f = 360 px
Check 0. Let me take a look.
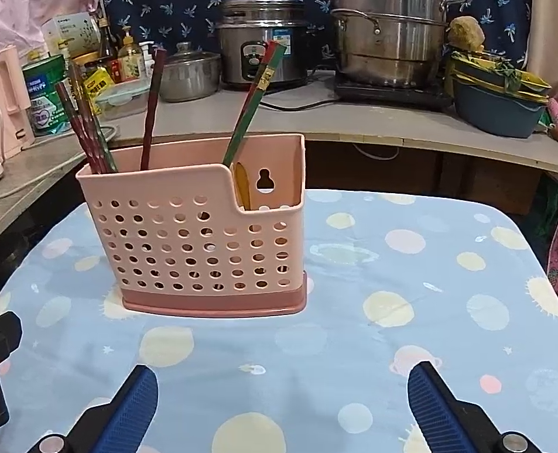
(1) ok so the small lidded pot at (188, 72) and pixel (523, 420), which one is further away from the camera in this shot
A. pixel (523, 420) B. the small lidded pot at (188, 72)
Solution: B
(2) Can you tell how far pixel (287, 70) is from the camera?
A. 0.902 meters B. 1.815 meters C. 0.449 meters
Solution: A
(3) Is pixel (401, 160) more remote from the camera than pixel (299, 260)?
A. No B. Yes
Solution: B
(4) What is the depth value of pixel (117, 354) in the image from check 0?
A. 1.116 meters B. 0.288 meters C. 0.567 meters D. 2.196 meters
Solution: B
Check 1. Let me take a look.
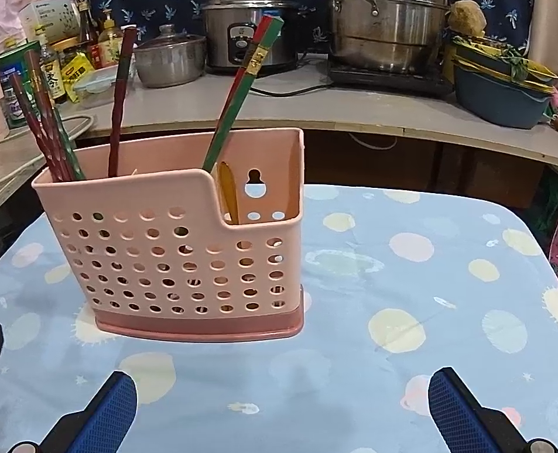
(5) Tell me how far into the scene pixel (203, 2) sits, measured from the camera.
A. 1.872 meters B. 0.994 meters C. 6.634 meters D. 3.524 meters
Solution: B
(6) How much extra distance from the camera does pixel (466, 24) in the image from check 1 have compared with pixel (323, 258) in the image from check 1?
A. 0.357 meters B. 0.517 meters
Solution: A
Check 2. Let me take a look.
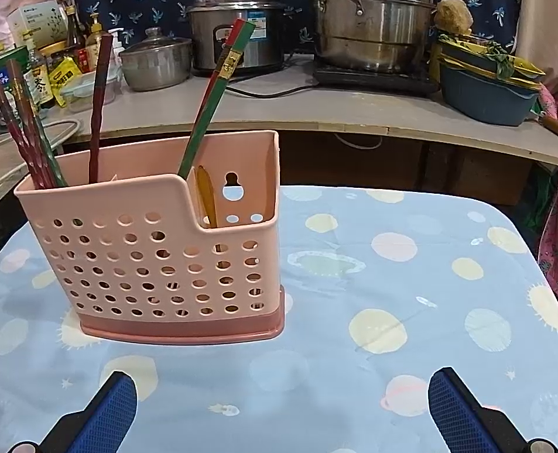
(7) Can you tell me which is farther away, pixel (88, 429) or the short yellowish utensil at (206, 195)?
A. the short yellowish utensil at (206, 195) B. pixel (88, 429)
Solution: A
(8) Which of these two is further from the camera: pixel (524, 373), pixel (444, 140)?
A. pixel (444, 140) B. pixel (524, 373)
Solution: A
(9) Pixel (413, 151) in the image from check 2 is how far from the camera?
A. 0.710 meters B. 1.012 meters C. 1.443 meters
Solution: A
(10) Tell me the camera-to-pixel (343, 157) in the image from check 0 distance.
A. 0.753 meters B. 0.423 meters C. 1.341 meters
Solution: A
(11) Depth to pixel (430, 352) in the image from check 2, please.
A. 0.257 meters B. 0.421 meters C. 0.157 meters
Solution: A
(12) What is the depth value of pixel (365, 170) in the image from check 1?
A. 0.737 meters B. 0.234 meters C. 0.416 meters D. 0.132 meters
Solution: A
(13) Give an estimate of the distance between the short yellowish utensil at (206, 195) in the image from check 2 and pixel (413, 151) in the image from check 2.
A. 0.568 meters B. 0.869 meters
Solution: A
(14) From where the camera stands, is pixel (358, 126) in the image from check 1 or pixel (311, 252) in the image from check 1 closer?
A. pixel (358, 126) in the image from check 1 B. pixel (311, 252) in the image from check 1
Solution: B
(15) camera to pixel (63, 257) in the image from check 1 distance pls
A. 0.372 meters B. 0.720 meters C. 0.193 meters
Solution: A
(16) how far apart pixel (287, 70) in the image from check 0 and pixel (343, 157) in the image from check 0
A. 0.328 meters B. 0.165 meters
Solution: A
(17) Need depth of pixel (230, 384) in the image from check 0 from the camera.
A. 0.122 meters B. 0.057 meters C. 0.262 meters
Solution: C
